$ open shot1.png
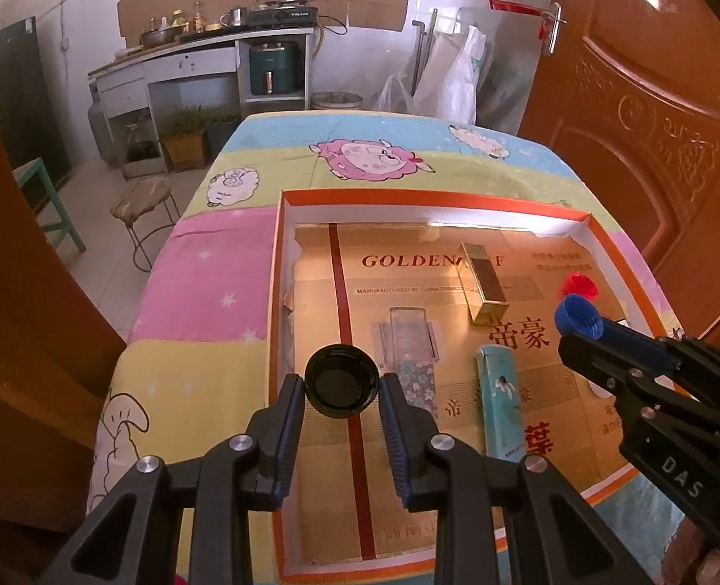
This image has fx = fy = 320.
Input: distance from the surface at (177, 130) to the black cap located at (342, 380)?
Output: 187 centimeters
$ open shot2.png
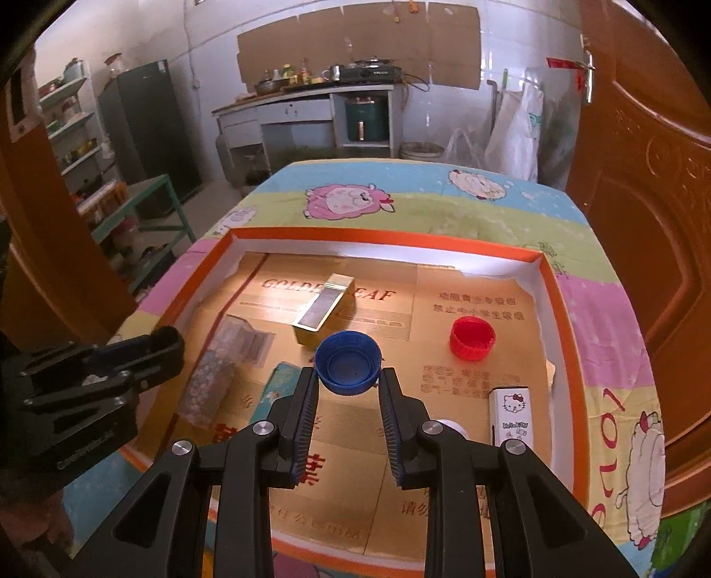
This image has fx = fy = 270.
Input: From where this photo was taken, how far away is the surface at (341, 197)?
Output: 35 centimeters
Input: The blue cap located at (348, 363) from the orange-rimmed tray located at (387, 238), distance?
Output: 13 centimeters
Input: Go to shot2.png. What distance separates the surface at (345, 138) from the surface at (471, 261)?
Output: 157 centimeters
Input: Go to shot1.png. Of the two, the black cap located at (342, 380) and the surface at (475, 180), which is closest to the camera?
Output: the black cap located at (342, 380)
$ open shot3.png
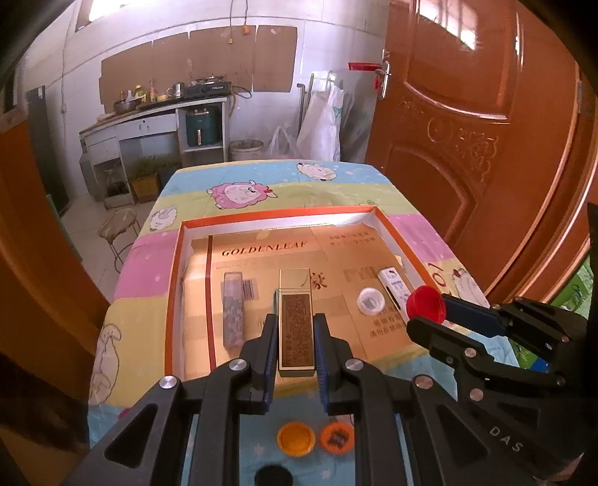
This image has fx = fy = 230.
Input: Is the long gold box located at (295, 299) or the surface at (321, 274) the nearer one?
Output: the long gold box located at (295, 299)
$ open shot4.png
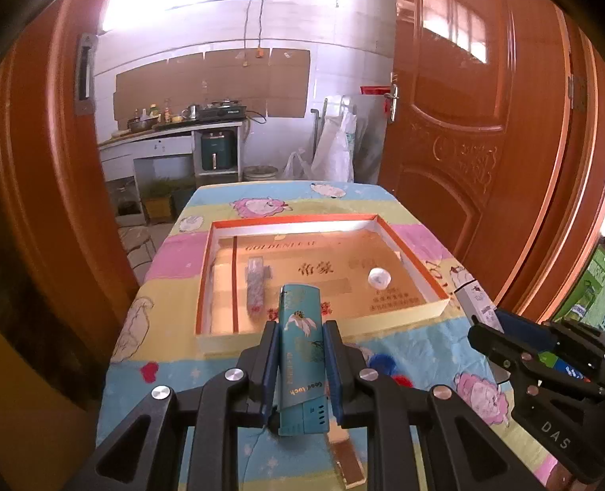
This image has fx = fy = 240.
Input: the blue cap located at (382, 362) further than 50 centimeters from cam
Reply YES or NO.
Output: NO
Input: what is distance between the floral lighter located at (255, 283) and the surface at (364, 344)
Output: 14 centimeters
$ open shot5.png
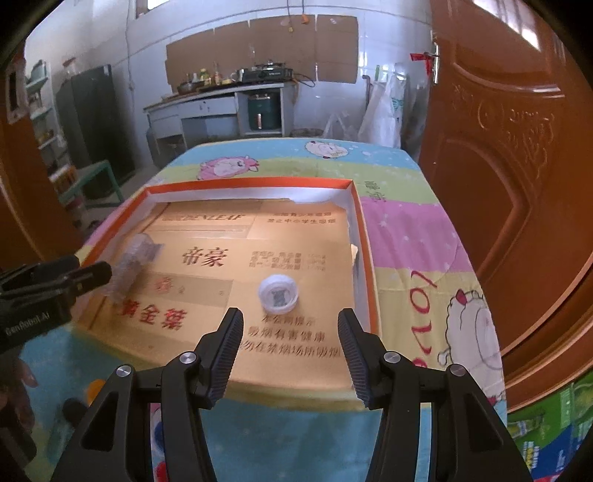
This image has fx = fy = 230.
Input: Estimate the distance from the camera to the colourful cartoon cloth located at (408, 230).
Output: 24 centimeters
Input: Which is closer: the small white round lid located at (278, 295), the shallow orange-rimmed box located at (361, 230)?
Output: the small white round lid
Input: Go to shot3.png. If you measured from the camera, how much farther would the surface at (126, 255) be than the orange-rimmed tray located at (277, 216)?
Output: 79 centimeters
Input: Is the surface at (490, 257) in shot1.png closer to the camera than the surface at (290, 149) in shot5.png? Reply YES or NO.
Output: YES
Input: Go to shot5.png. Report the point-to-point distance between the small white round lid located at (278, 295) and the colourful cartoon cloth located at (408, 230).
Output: 17 centimeters
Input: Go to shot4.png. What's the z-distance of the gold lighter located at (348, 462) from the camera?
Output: 13 centimeters
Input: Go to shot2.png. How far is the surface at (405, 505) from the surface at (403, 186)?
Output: 36 centimeters
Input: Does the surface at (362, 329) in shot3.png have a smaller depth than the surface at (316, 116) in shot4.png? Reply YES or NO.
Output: YES
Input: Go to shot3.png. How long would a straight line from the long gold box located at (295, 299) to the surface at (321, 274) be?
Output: 16 centimeters
